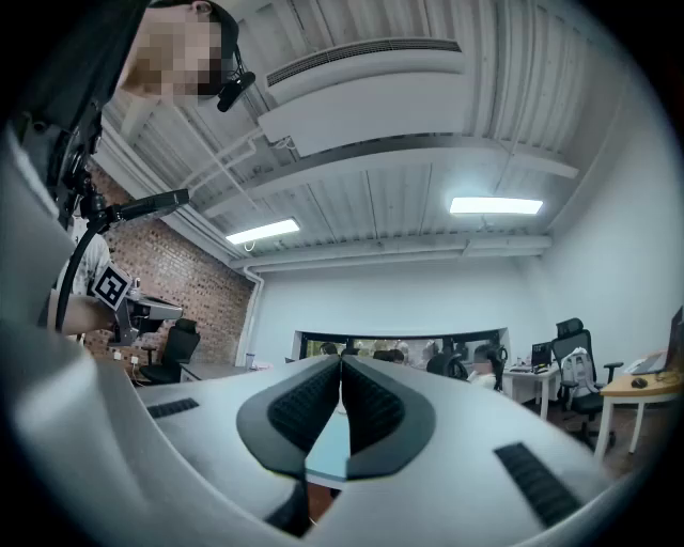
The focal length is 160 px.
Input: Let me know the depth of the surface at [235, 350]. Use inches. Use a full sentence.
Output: The estimated depth of the surface at [235, 350] from the camera is 98.6 in.
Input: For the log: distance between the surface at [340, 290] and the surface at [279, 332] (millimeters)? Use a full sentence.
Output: The surface at [279, 332] lies at a distance from the surface at [340, 290] of about 1287 mm.
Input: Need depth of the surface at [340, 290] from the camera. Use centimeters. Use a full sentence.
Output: The z-distance from the camera to the surface at [340, 290] is 263.6 cm.
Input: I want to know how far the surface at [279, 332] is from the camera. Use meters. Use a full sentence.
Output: The surface at [279, 332] appears at a camera distance of 2.554 m.
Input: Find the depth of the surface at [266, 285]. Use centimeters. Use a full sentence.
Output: The surface at [266, 285] is at a depth of 307.1 cm.
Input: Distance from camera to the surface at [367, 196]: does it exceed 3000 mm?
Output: nope
